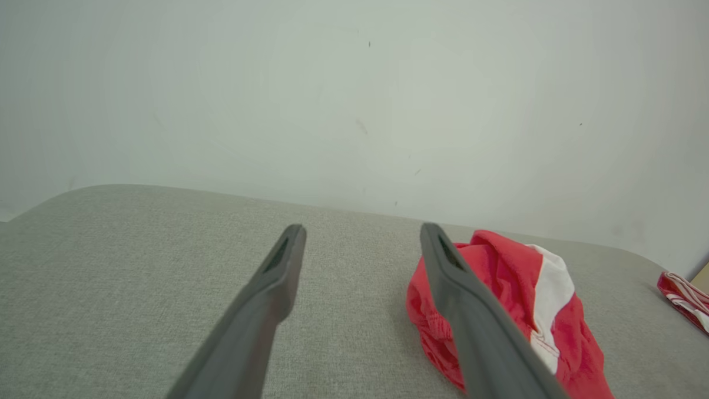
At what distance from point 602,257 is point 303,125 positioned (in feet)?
1.988

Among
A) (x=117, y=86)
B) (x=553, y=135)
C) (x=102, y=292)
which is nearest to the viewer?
(x=102, y=292)

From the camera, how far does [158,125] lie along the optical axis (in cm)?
58.3

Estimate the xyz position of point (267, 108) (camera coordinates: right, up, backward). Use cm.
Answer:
(-18.1, 18.7, -59.7)

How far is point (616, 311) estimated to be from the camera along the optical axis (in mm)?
343

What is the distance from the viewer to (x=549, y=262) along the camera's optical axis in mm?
210

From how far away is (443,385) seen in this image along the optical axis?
213mm

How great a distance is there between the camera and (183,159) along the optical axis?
24.53 inches

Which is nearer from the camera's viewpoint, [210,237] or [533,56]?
[210,237]

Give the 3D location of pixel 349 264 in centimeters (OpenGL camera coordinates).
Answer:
(-0.6, -6.8, -31.1)

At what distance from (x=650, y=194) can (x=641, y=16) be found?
0.530 m

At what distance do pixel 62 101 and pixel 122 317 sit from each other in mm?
584

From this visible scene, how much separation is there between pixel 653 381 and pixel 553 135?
0.605 meters

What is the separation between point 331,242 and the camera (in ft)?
1.131

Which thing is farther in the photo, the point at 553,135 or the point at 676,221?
the point at 676,221

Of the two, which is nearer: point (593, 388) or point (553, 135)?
point (593, 388)

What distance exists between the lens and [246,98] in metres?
0.582

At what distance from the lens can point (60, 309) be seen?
20.4 centimetres

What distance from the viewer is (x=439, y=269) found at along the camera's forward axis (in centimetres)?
8.1

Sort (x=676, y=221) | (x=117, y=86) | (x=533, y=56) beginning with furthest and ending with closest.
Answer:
(x=676, y=221), (x=533, y=56), (x=117, y=86)

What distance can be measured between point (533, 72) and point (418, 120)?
278 millimetres

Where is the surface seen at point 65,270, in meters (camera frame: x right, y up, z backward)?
(-0.242, -0.060, -0.236)

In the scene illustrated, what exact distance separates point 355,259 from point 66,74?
0.648 metres
